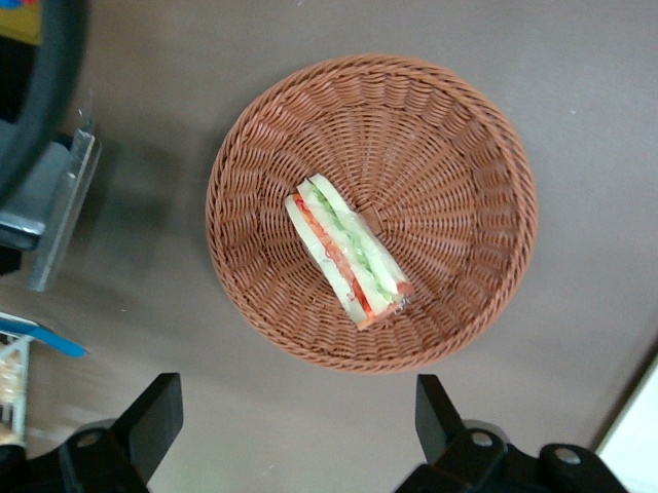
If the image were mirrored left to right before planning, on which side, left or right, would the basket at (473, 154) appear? Left
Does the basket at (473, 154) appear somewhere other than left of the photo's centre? Yes
